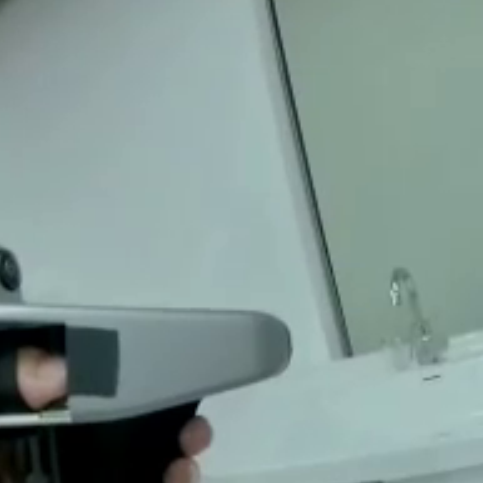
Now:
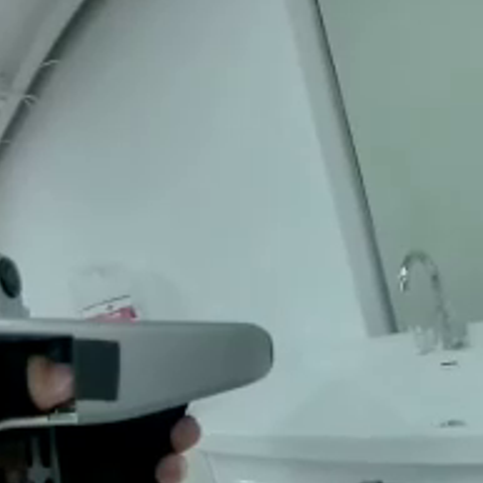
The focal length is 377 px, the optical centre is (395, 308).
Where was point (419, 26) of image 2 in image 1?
[382, 53]
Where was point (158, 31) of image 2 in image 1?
[92, 18]
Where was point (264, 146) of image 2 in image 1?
[214, 152]
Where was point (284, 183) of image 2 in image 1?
[236, 194]
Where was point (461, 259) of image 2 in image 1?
[417, 277]
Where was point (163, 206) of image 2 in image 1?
[77, 215]
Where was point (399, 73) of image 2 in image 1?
[359, 95]
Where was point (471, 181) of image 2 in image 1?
[428, 203]
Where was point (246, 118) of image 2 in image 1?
[194, 121]
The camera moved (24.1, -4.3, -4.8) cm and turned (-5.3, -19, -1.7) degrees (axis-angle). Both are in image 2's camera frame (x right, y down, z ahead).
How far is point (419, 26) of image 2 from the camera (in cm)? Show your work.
Same point in image 1: (382, 53)
Lens distortion: too large to triangulate
Depth by eye: about 96.3 cm
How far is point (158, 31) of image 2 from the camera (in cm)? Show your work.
Same point in image 1: (92, 18)
Lens distortion: too large to triangulate
Depth by eye: about 114.5 cm
